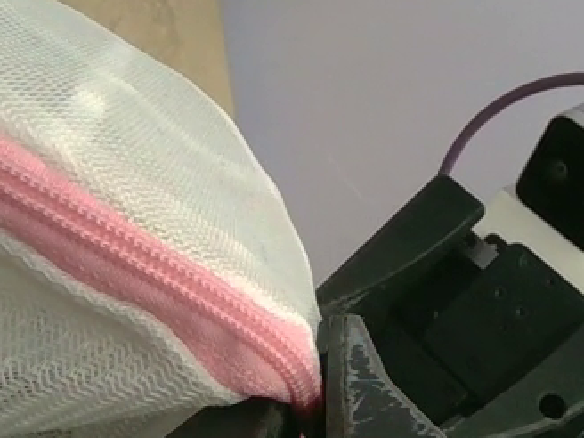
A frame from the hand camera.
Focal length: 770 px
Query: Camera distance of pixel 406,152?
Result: About 29.9 in from the camera.
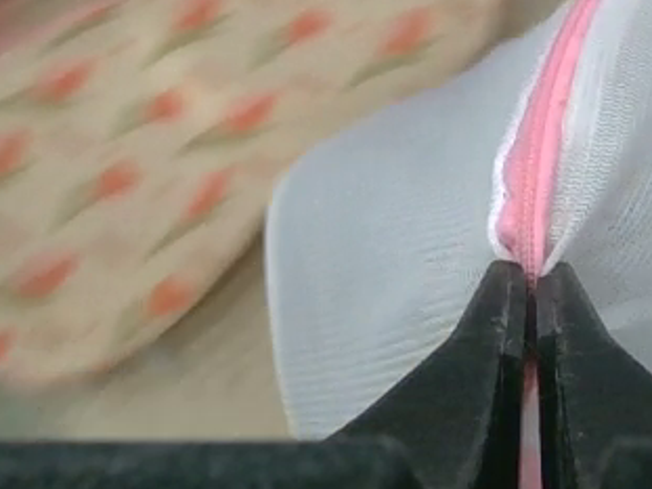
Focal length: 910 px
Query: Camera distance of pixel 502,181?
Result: About 5.8 in from the camera.
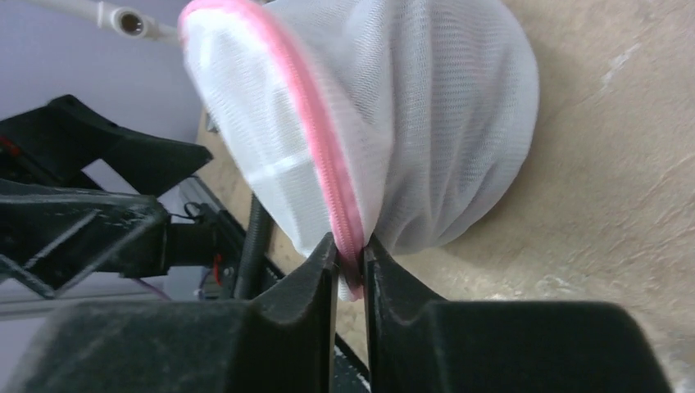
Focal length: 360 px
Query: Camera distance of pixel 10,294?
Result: About 24.4 in from the camera.
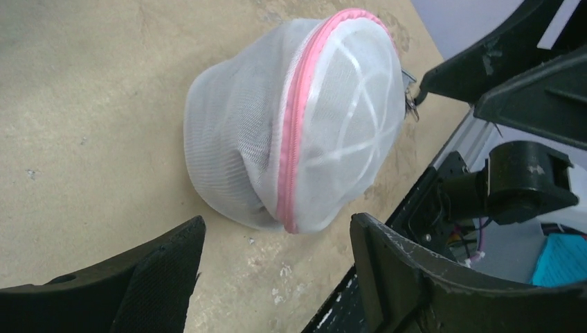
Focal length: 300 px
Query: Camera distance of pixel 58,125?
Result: About 8.3 in from the camera.
